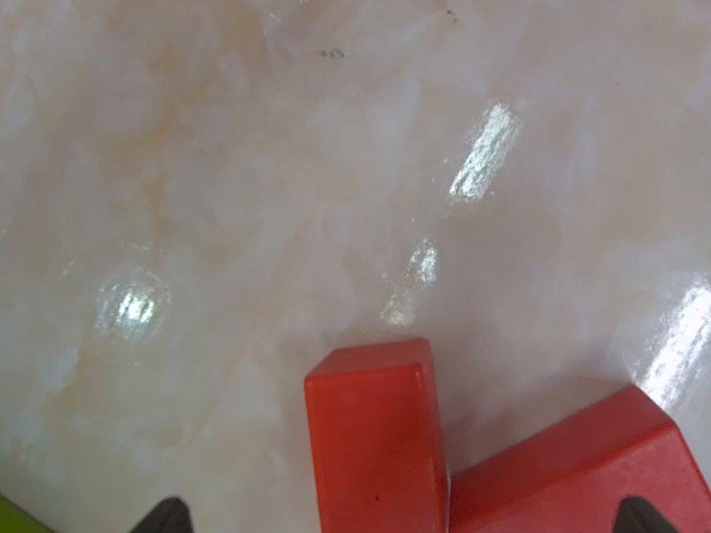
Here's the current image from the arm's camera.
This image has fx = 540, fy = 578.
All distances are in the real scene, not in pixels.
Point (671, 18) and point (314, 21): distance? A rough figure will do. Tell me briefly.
About 100 mm.

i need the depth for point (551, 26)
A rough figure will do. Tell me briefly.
Looks like 141 mm.

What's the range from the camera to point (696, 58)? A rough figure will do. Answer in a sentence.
I'd estimate 134 mm.

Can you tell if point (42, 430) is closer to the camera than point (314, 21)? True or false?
False

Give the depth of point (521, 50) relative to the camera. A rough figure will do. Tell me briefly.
Roughly 143 mm.

